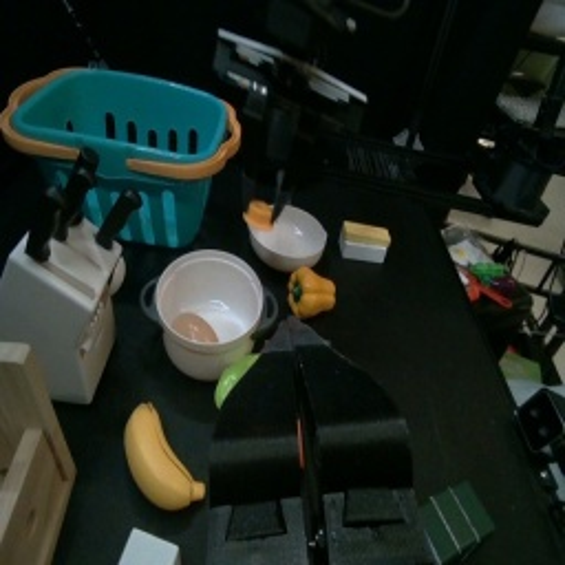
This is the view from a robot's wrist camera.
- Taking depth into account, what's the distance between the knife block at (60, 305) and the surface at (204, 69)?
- approx 57.3cm
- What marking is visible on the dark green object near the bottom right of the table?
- It is marked with thin, pale lines.
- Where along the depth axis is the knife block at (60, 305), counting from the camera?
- 25.3cm.
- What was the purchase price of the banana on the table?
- The purchase price of the banana cannot be determined from the photo.
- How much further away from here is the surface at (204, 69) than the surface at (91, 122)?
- Around 24.0cm, I think.
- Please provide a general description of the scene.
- The photo shows a dark tabletop holding toy-like kitchen items and food, including a banana, a yellow-orange pepper, a pot, a bowl, a knife block and a teal basket. A black gripper extends into the view from the bottom, and another dark mechanical device stands near the bowl. Various items are visible beyond the right side of the table.
